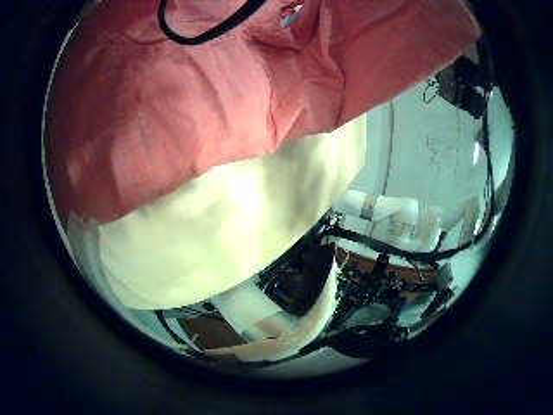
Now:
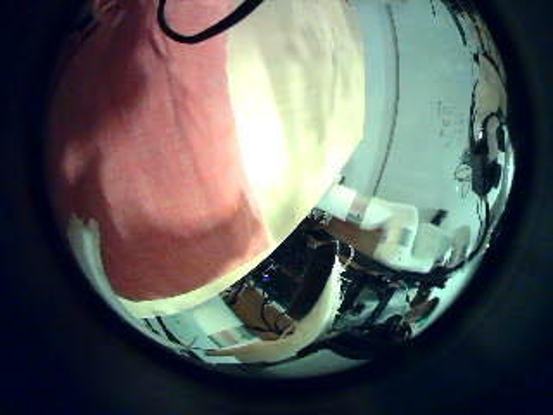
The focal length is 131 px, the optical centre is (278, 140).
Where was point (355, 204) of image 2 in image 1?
[366, 202]
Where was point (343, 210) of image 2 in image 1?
[356, 207]
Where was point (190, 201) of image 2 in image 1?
[302, 142]
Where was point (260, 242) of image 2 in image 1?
[311, 206]
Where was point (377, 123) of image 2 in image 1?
[375, 160]
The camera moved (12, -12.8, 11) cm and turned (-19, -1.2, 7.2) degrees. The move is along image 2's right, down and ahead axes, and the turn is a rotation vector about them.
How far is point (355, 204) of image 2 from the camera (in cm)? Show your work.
Match in image 1: (366, 202)
Lens distortion: too large to triangulate
Depth by eye ≈ 28.5 cm
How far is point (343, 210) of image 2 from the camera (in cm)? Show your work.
Match in image 1: (356, 207)
Lens distortion: too large to triangulate
Depth by eye ≈ 29.8 cm
